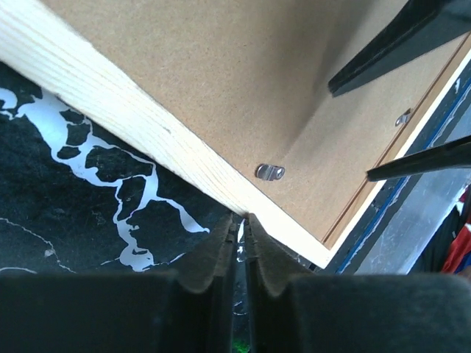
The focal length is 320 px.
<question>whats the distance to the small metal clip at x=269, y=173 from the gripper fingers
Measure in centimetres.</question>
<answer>Approximately 2.8cm</answer>
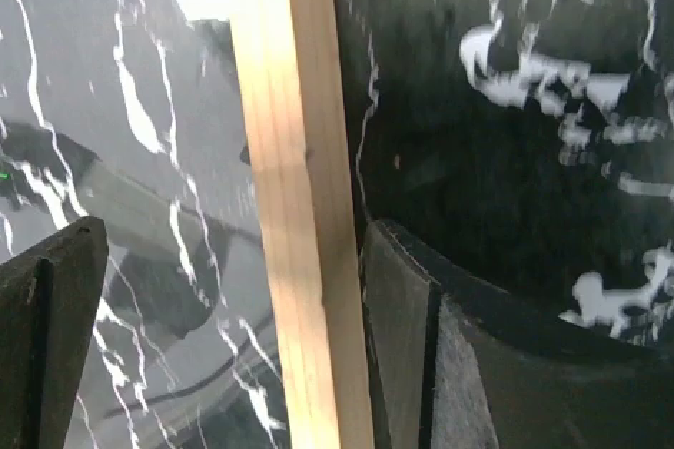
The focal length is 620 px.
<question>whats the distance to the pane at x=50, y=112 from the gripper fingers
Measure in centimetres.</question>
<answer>Approximately 8.6cm</answer>
